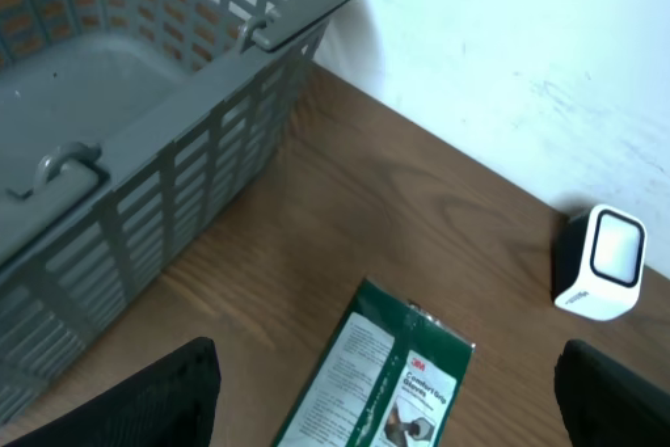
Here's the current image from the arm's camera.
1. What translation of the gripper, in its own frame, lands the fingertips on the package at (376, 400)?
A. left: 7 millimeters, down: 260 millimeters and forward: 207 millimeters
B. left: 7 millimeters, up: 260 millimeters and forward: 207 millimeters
A. left: 7 millimeters, down: 260 millimeters and forward: 207 millimeters
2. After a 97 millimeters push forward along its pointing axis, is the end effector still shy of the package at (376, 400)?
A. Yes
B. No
A. Yes
